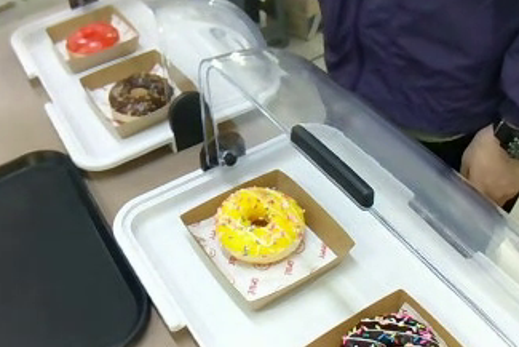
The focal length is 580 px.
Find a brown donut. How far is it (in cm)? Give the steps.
Pixel: (136, 96)
Edges: (110, 104), (169, 85)
Size in the image = sqrt((169 - 110)^2 + (104 - 85)^2) = 62 px
Physical size ≈ 8.7 cm
Distance from the camera = focal length * physical size / size in the image = 580 * 8.7 / 62 = 81.4 cm
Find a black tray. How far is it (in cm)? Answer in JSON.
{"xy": [16, 277], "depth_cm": 60.2}
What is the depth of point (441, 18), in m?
0.63
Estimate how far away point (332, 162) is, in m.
0.61
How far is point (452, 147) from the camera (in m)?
0.79
